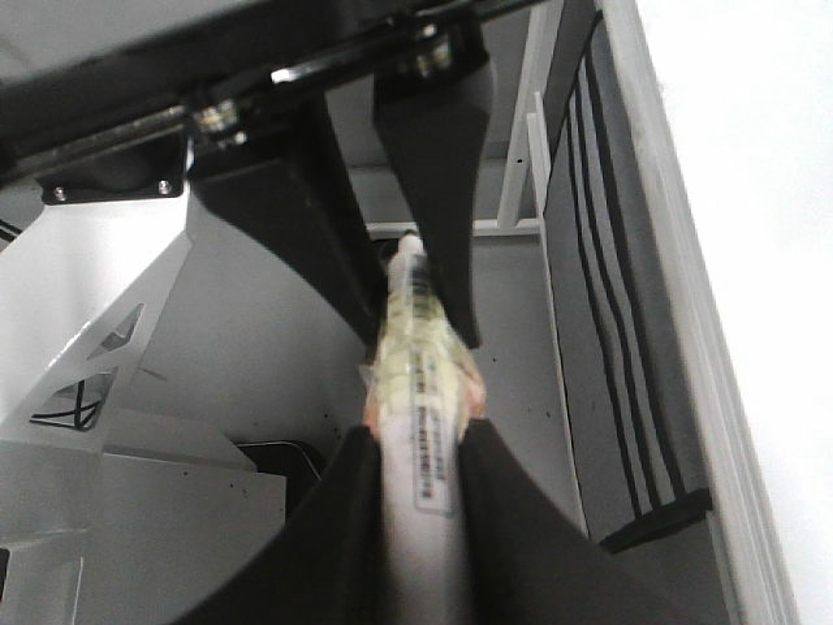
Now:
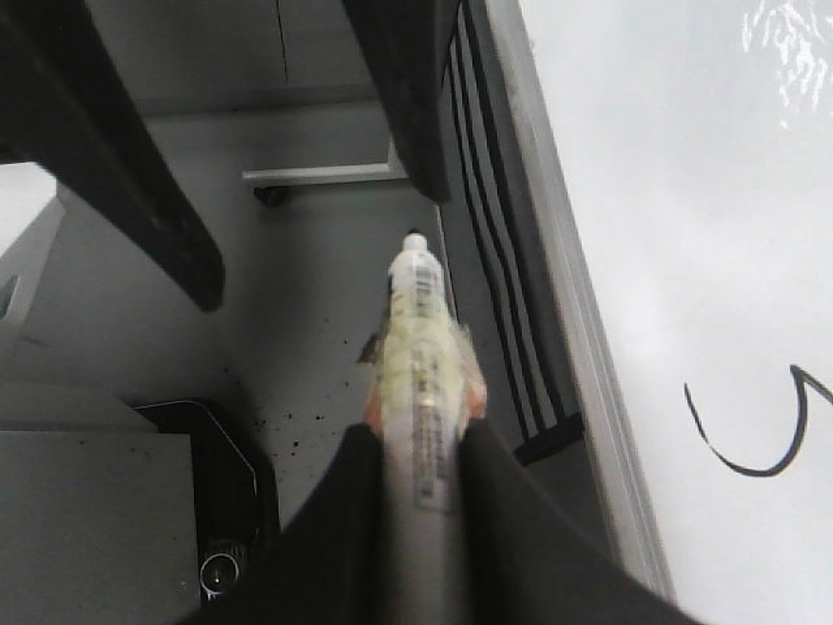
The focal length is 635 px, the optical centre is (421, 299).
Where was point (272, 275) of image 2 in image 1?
hidden
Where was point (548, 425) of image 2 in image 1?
[664, 501]
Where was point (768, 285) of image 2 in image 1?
out of view
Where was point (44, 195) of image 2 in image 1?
[174, 229]
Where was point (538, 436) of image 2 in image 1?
[651, 513]
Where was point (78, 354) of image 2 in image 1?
[193, 389]
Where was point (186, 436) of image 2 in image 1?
[283, 478]
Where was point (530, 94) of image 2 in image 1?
[658, 137]
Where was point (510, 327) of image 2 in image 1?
[623, 389]
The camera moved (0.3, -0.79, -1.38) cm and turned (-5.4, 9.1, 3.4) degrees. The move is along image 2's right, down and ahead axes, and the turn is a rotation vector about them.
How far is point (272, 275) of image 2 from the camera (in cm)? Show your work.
Match in image 1: hidden, so can't triangulate
Depth by eye ≈ 119.5 cm
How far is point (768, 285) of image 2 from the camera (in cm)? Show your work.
Match in image 1: out of view, so can't triangulate
Depth by eye ≈ 24.6 cm
